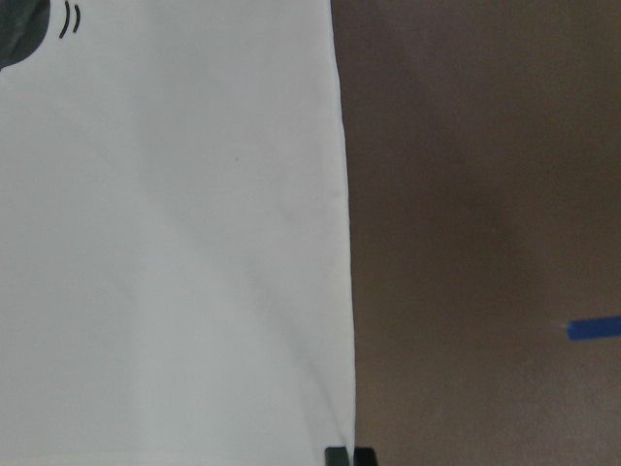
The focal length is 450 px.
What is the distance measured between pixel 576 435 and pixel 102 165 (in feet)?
0.953

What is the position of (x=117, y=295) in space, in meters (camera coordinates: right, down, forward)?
(-0.114, 0.038, 0.264)

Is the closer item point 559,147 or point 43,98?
point 559,147

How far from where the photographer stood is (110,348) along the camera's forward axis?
267 mm

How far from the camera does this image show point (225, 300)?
25.0 centimetres

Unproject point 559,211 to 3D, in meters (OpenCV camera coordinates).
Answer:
(0.120, -0.010, 0.217)

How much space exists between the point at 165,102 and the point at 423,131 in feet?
0.463

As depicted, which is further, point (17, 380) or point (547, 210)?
point (17, 380)

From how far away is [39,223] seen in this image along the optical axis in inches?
10.66

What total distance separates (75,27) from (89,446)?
24.9 centimetres

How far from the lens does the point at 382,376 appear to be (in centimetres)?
23.8

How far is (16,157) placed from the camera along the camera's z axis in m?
0.271

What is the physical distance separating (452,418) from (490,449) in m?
0.024

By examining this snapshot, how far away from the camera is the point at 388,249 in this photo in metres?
0.234

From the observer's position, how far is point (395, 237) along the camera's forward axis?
23.3cm

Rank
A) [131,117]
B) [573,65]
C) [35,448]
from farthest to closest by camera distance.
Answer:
[35,448] > [131,117] > [573,65]

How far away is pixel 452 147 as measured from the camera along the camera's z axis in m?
0.225

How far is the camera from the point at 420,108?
227 millimetres

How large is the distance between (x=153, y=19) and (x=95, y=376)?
21.0cm

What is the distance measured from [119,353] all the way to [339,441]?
140 mm

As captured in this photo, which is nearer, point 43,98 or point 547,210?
point 547,210

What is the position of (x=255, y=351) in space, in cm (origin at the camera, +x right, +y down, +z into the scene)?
(-3.1, 6.6, 24.7)

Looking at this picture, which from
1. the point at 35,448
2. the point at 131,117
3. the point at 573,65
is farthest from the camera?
the point at 35,448
